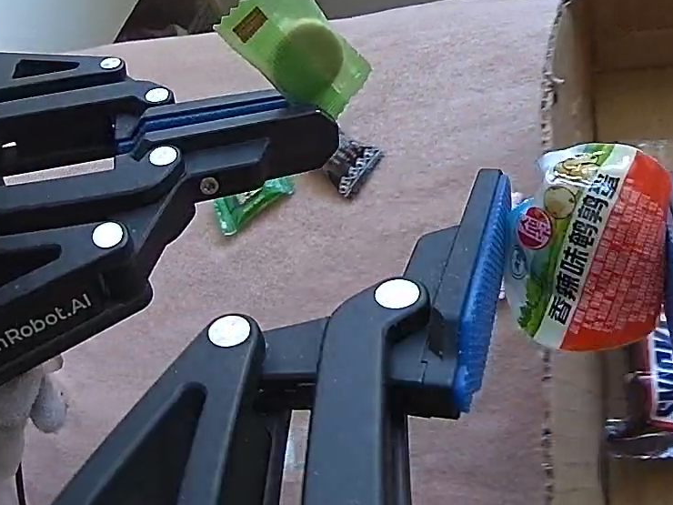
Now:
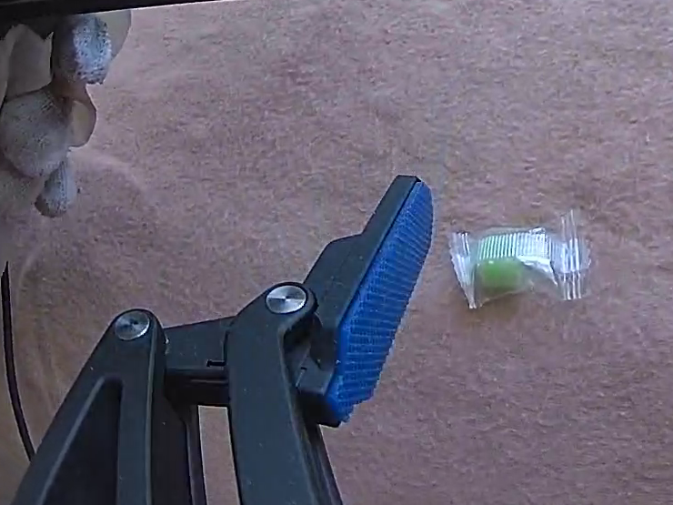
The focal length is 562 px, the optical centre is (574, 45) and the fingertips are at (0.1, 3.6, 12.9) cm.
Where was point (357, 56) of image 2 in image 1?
[173, 295]
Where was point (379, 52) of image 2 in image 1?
[186, 292]
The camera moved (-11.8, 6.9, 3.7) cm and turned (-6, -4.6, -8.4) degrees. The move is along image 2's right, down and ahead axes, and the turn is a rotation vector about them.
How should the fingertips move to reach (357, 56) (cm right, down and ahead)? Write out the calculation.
Match in image 1: (173, 295)
Lens distortion: too large to triangulate
Estimated depth ≈ 19.6 cm
Right of the camera ≈ -8.0 cm
Down from the camera ≈ 0.4 cm
From the fingertips = (right, down, depth) - fingertips = (-8.0, 0.4, 19.6) - (0.1, 3.6, 12.9) = (-8.1, -3.2, 6.7) cm
Between the fingers? no
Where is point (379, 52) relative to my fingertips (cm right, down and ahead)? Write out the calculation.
Match in image 1: (186, 292)
Lens distortion: too large to triangulate
Estimated depth ≈ 19.7 cm
Right of the camera ≈ -7.1 cm
Down from the camera ≈ 0.2 cm
From the fingertips = (right, down, depth) - fingertips = (-7.1, 0.2, 19.7) - (0.1, 3.6, 12.9) = (-7.2, -3.4, 6.8) cm
Between the fingers? no
